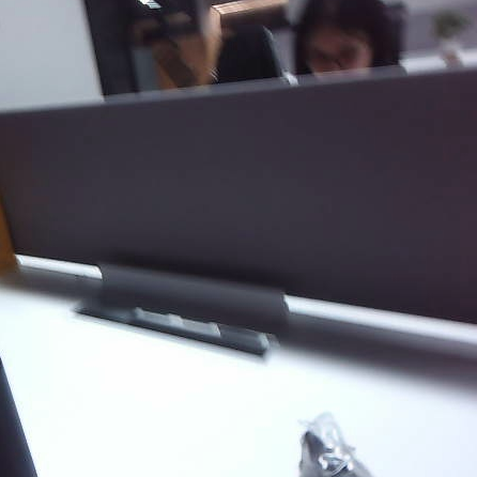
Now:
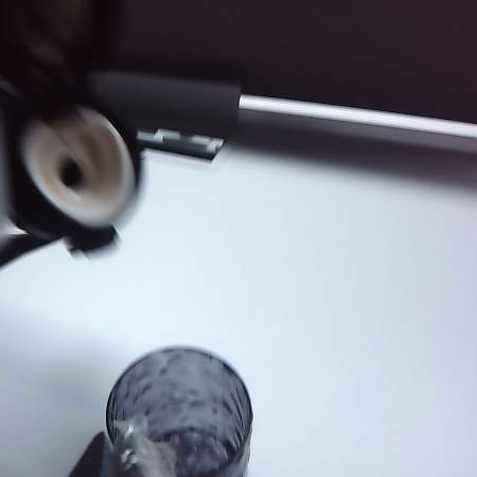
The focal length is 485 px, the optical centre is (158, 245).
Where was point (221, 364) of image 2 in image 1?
out of view
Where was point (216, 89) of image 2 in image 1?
[265, 295]
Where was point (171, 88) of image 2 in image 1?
[226, 291]
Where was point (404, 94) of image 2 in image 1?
[432, 305]
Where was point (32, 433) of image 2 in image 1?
out of view
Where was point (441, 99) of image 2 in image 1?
[465, 310]
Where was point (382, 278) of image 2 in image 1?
out of view
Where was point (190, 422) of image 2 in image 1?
out of view
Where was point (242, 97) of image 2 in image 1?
[288, 302]
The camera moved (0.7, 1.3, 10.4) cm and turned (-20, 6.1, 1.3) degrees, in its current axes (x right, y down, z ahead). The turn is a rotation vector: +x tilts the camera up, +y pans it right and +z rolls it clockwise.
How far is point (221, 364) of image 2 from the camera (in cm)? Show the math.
Same point in image 1: out of view, so can't triangulate
Estimated depth ≈ 27.9 cm
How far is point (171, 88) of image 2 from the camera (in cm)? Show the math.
Same point in image 1: (226, 291)
Lens distortion: small
Without the rotation = (226, 291) rotated by (20, -6.1, -1.3) degrees = (174, 118)
Shift in y = 118 − 88 = 30 px
Pixels from centre = 118 − 245 = -127 px
Depth = (focal length × move down − pixels from centre × move ahead) ÷ shift = (485 × 1.3 − (-127) × 10.4) ÷ 30 = (630.5 − (-1320.8)) ÷ 30 = 1951.3 ÷ 30 = 65.0 cm
